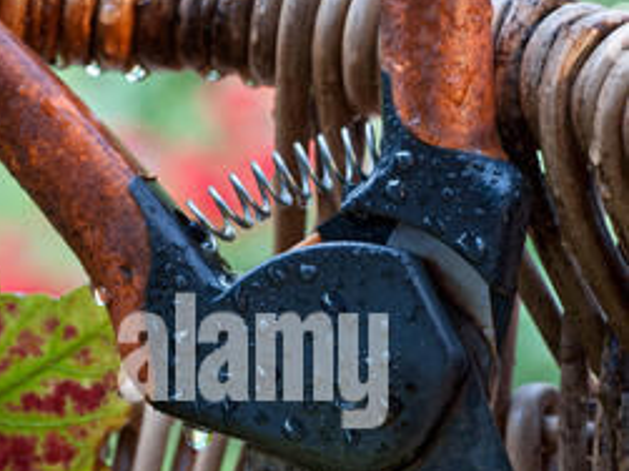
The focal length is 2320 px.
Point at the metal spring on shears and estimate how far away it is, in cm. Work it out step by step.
Pixel: (291, 184)
Opposite edges: (199, 224), (377, 144)
Apparent size = √((377 − 199)² + (224 − 144)²) = 195 px
Actual size ≈ 2.9 cm
Depth = focal length × actual size ÷ apparent size = 2320 × 2.9 ÷ 195 = 34.5 cm
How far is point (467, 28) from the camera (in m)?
0.324
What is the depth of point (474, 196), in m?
0.318
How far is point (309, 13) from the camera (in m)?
0.386
